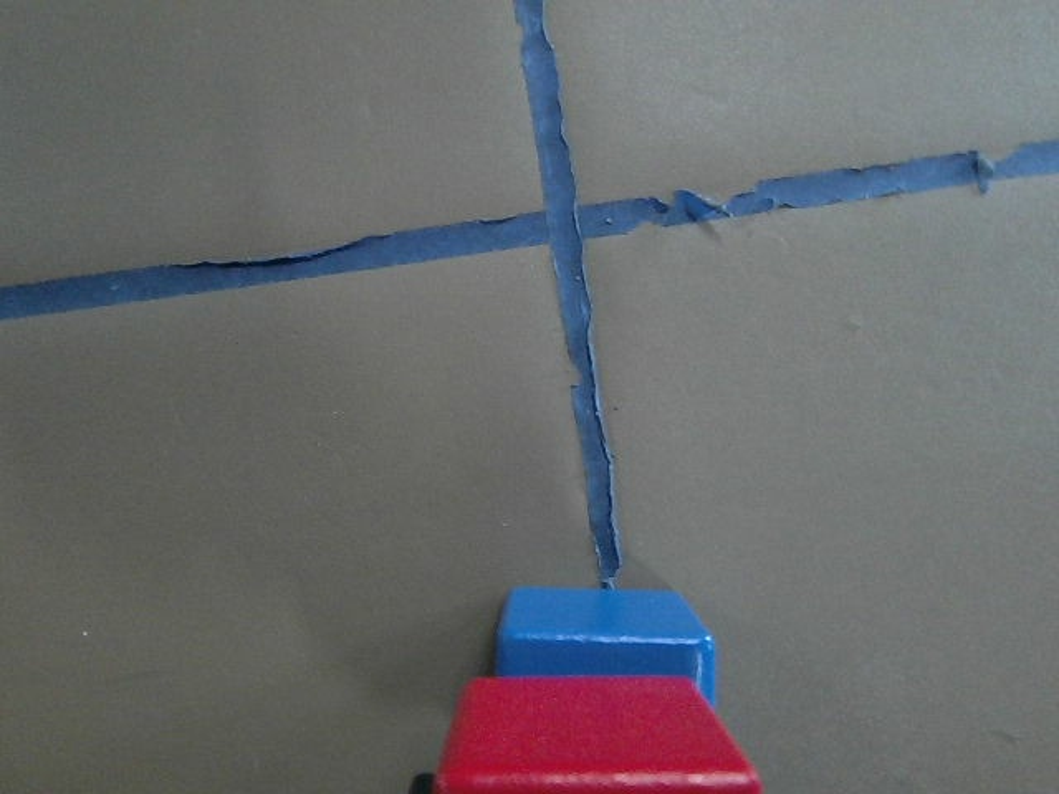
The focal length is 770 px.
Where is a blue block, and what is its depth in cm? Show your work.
Position in the image: (604, 636)
Edges: (500, 622), (716, 652)
Apparent size = sqrt((716 - 500)^2 + (652 - 622)^2) = 218 px
Actual size: about 5.1 cm
Depth = focal length * actual size / apparent size = 770 * 5.1 / 218 = 18.0 cm
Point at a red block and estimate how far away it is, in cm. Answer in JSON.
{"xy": [588, 735], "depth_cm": 13.8}
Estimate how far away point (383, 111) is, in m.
0.23
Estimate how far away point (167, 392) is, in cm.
22.7
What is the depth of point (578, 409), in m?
0.23
